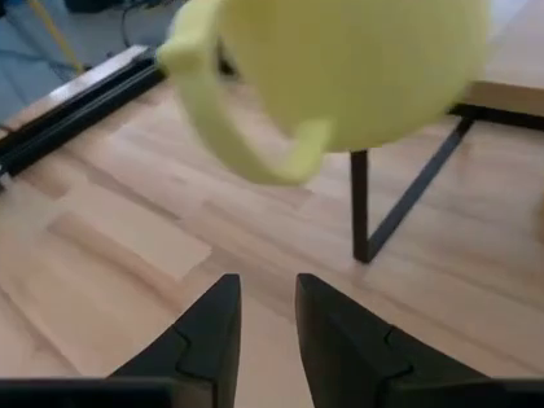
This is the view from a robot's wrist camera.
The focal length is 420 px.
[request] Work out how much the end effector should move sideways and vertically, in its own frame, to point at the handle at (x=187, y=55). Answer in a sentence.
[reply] It's 2.2 cm left and 5.7 cm up in the gripper's frame.
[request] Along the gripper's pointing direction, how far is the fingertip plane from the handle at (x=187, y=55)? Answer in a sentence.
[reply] Counting only the direction the gripper points, the handle at (x=187, y=55) is ahead of the jaw tips by 1.0 cm.
